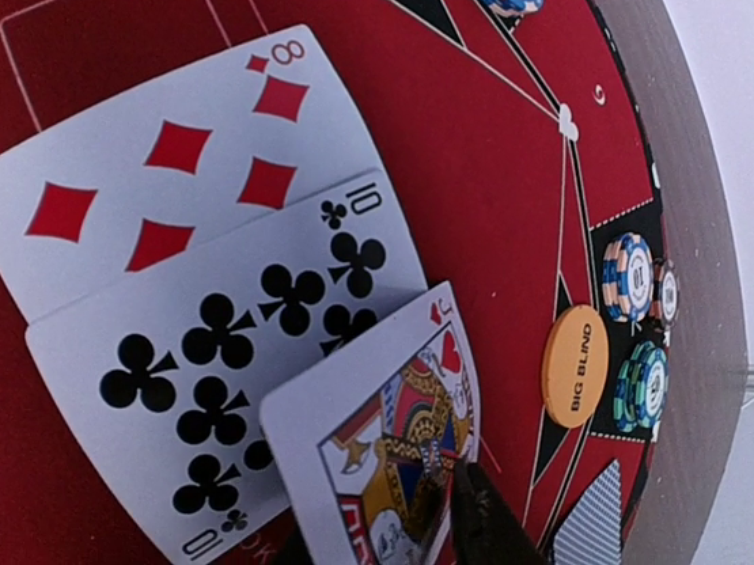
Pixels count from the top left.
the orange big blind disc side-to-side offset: 2.6 inches right
